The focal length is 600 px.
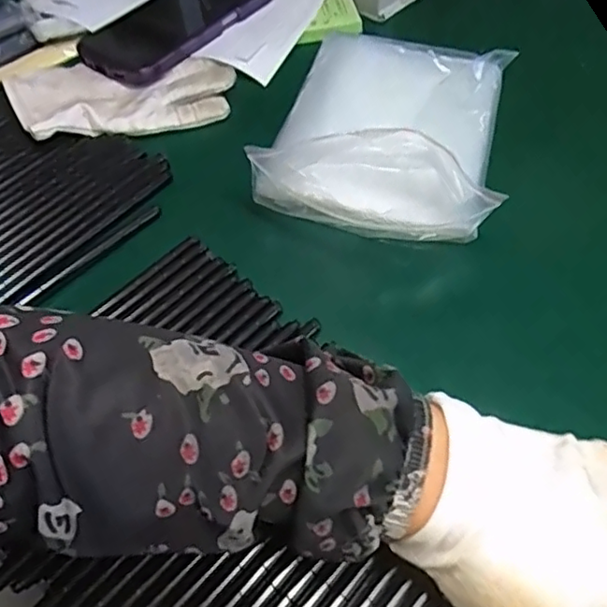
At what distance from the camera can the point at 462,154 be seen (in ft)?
1.279

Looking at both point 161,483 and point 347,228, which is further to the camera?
point 347,228

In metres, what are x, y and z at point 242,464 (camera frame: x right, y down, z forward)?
(-0.020, 0.053, 0.199)

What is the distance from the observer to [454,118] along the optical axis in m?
0.403

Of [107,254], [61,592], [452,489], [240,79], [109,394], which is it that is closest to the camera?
[109,394]

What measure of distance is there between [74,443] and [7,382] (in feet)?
0.085

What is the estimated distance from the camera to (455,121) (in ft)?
1.321

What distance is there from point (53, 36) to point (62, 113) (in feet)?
0.444

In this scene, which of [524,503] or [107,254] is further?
[107,254]

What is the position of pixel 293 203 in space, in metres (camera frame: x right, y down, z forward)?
(-0.006, -0.063, 0.378)

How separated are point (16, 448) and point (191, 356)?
6.0 centimetres

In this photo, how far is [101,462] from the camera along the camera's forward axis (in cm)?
18.3

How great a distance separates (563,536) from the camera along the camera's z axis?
0.228m

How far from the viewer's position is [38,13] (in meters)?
0.513

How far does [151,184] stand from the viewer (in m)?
0.403

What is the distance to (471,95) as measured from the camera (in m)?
0.420

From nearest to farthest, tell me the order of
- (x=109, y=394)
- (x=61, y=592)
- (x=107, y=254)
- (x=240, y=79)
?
(x=109, y=394) → (x=61, y=592) → (x=107, y=254) → (x=240, y=79)

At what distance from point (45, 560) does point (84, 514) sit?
88 millimetres

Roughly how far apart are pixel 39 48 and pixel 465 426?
0.476 m

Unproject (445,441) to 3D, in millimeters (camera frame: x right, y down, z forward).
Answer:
(53, 52, 226)

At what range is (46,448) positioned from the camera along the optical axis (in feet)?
0.574

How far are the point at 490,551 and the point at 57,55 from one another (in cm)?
50.1

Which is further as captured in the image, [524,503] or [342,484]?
[524,503]
